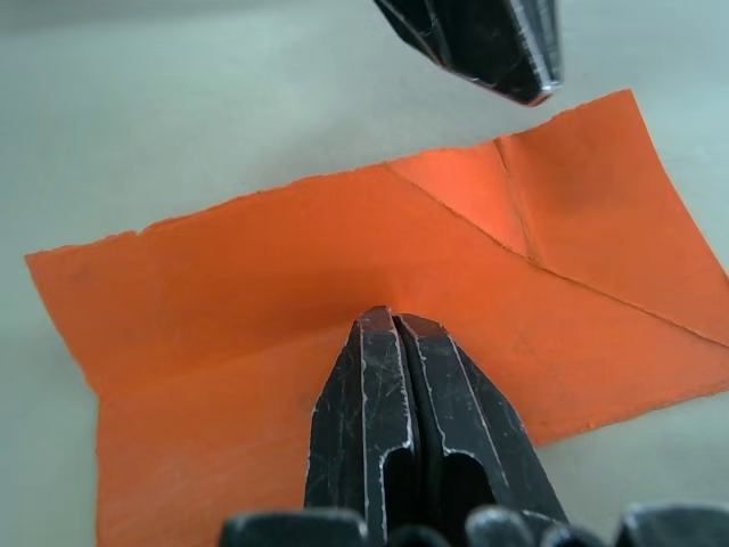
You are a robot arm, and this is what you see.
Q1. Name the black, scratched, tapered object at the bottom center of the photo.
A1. a robot gripper

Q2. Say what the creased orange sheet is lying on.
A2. a pale, flat surface

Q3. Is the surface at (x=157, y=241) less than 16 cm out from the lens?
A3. Yes.

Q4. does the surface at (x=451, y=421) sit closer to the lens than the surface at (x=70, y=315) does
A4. Yes.

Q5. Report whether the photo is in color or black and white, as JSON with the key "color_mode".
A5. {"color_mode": "color"}

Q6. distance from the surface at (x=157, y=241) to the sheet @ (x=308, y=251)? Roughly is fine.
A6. 3 cm.

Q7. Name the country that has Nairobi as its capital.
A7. Kenya

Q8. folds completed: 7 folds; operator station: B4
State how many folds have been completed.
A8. 7 folds

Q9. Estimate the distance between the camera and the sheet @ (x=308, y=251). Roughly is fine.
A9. 10 cm.

